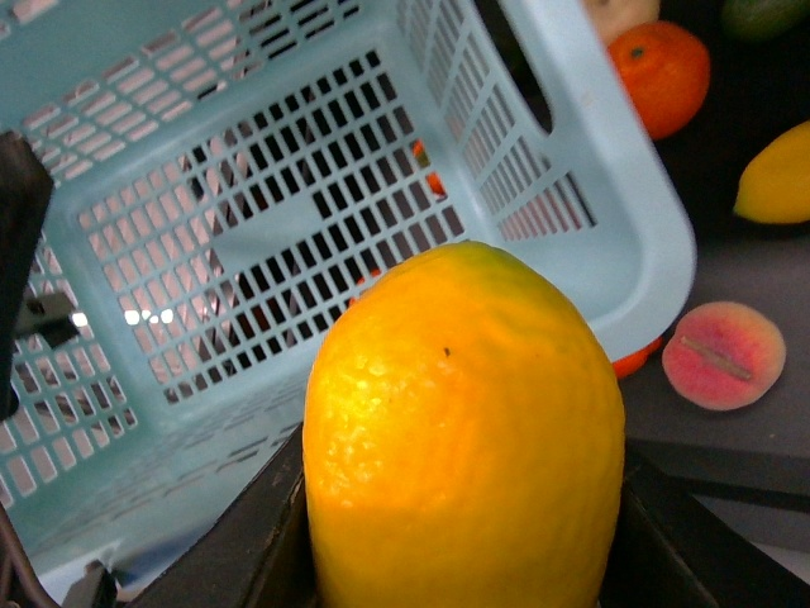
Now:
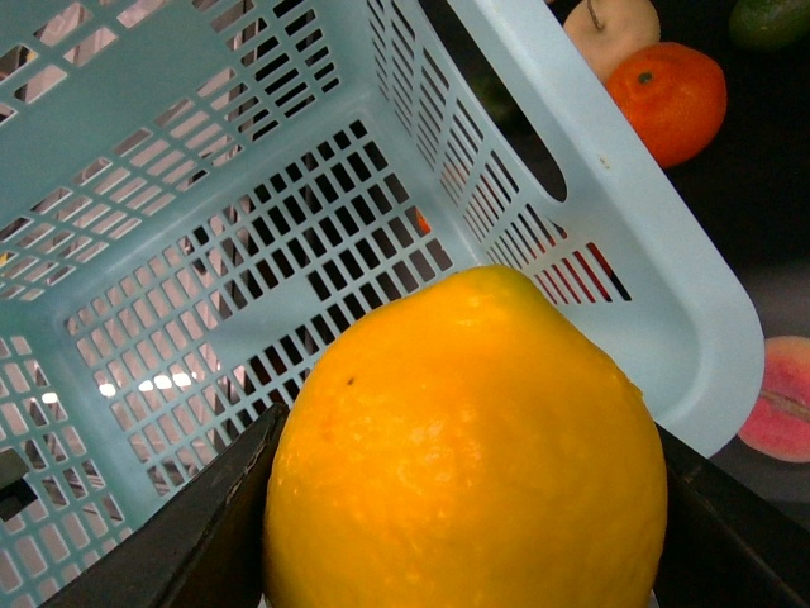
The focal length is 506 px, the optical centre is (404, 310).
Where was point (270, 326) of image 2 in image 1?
[272, 238]
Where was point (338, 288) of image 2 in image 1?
[340, 208]
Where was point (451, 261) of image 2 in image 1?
[446, 194]
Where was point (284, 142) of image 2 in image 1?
[302, 68]
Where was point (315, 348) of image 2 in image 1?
[314, 263]
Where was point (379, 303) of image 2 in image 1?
[377, 229]
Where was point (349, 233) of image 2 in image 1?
[355, 158]
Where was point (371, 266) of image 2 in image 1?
[372, 191]
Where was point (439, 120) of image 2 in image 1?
[451, 55]
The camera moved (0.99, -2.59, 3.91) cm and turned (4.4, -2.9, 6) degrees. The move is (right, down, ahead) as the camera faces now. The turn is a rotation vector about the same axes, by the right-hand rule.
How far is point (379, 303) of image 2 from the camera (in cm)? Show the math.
Same point in image 1: (377, 229)
Lens distortion: small
Without the rotation = (377, 229) rotated by (-4.4, 2.9, -6) degrees = (397, 270)
Shift in y = 270 - 303 = -33 px
Pixels from centre = 270 - 310 = -40 px
Depth = (focal length × move down - pixels from centre × move ahead) / shift = (506 × (-2.59) - (-40) × 3.91) / (-33) = (-1310.54 - (-156.4)) / (-33) = -1154.14 / (-33) = 35.0 cm
